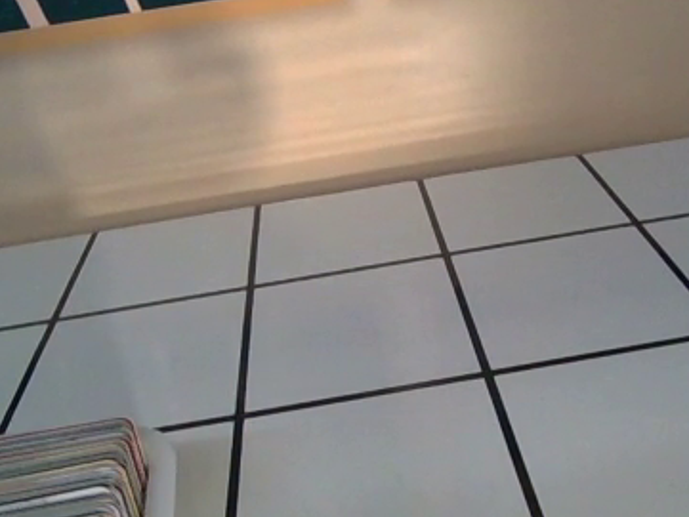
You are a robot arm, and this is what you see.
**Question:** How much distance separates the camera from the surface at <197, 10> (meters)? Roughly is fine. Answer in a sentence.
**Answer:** The surface at <197, 10> appears at a camera distance of 0.46 m.

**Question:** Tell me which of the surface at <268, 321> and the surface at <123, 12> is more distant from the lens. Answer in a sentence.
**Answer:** Of the pair the surface at <268, 321> and the surface at <123, 12>, the one farther out is the surface at <123, 12>.

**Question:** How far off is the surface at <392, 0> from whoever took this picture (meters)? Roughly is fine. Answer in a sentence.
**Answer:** The distance between the lens and the surface at <392, 0> is 0.46 m.

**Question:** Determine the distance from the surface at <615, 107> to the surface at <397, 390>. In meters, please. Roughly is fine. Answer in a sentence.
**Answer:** As the crow flies, the surface at <615, 107> to the surface at <397, 390> is 0.29 m.

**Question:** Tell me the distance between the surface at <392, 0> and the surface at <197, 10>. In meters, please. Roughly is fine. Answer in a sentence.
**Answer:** The estimated distance from the surface at <197, 10> to the surface at <392, 0> is 0.11 m.

